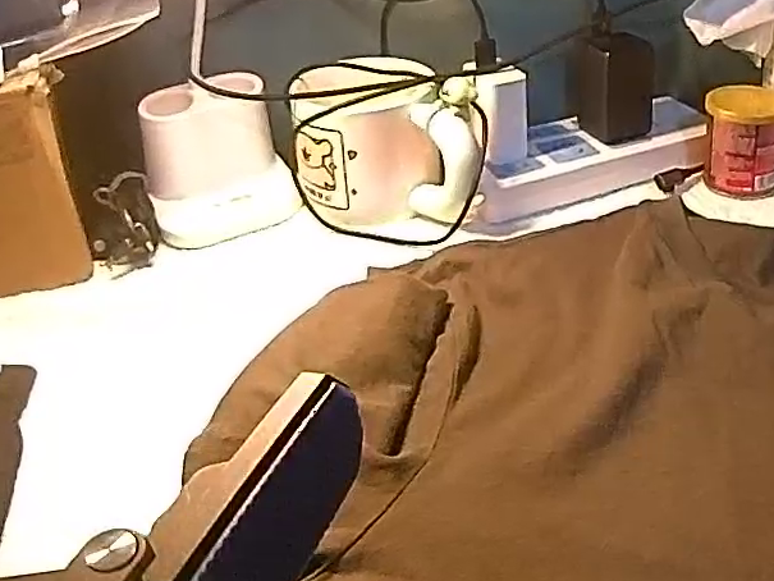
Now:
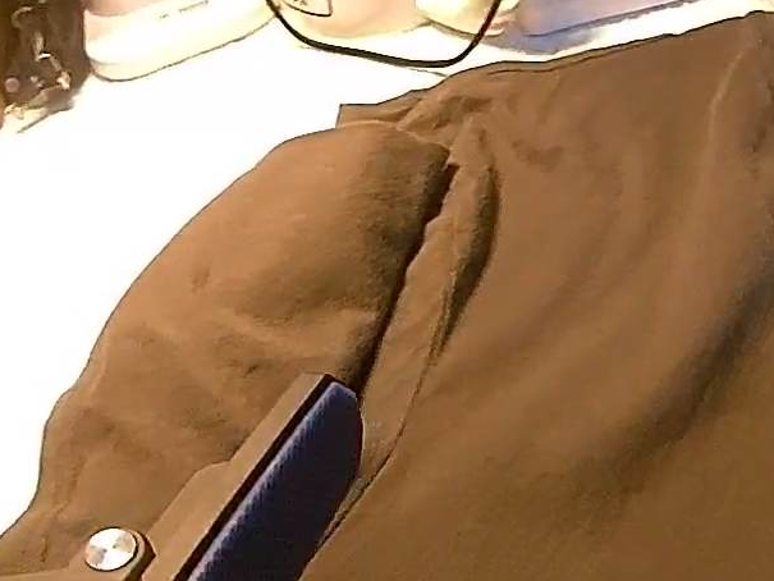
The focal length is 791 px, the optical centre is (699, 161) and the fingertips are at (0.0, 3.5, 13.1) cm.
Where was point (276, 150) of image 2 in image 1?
[335, 290]
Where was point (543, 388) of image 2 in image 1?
[519, 422]
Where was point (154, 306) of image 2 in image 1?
[269, 376]
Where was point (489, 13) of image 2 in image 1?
[463, 208]
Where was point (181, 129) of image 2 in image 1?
[244, 281]
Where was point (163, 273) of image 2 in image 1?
[272, 358]
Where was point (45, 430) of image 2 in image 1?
[192, 451]
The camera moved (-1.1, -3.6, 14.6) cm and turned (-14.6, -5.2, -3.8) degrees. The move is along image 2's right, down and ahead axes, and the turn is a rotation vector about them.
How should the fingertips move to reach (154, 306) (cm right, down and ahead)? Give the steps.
In image 1: (269, 376)
Lens distortion: too large to triangulate
Estimated depth ≈ 18.5 cm
Right of the camera ≈ -15.7 cm
Down from the camera ≈ 4.2 cm
From the fingertips = (right, down, depth) − fingertips = (-15.7, 4.2, 18.5) − (0.0, 3.5, 13.1) = (-15.7, 0.7, 5.4) cm
Between the fingers? no
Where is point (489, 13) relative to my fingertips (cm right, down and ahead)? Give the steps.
In image 1: (463, 208)
Lens distortion: too large to triangulate
Estimated depth ≈ 29.5 cm
Right of the camera ≈ -8.1 cm
Down from the camera ≈ -5.7 cm
From the fingertips = (right, down, depth) − fingertips = (-8.1, -5.7, 29.5) − (0.0, 3.5, 13.1) = (-8.1, -9.2, 16.4) cm
Between the fingers? no
